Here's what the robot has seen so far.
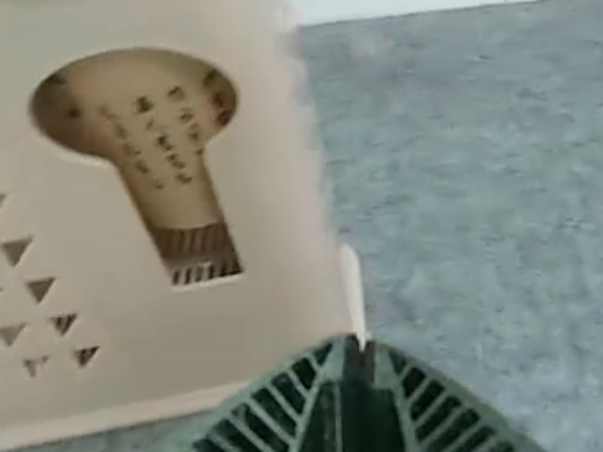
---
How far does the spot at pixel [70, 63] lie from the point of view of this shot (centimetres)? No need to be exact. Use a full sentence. The depth of the spot at pixel [70, 63] is 19 cm.
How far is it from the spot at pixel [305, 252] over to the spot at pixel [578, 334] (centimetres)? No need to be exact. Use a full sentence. The straight-line distance between the spot at pixel [305, 252] and the spot at pixel [578, 334] is 10 cm.
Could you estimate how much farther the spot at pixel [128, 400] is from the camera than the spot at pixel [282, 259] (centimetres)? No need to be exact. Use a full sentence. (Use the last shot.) Depth-wise, the spot at pixel [128, 400] exceeds the spot at pixel [282, 259] by 4 cm.
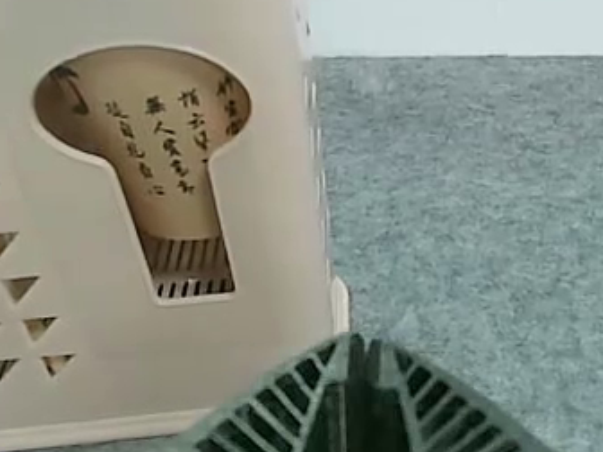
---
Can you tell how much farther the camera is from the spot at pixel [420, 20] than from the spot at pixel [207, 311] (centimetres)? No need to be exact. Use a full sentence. Measured from the camera, the spot at pixel [420, 20] sits behind the spot at pixel [207, 311] by 21 cm.
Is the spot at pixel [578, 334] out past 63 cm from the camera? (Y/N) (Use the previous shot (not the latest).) N
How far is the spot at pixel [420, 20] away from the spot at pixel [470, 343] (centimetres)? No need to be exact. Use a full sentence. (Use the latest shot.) The distance separating the spot at pixel [420, 20] and the spot at pixel [470, 343] is roughly 23 cm.
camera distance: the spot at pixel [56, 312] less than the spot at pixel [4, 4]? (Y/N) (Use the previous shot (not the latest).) N
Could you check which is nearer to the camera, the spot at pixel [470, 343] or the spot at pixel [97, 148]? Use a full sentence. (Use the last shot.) Of the spot at pixel [470, 343] and the spot at pixel [97, 148], the camera is closer to the spot at pixel [97, 148].
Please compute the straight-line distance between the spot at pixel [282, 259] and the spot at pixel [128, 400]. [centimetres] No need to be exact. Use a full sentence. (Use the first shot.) The 3D distance between the spot at pixel [282, 259] and the spot at pixel [128, 400] comes to 8 cm.
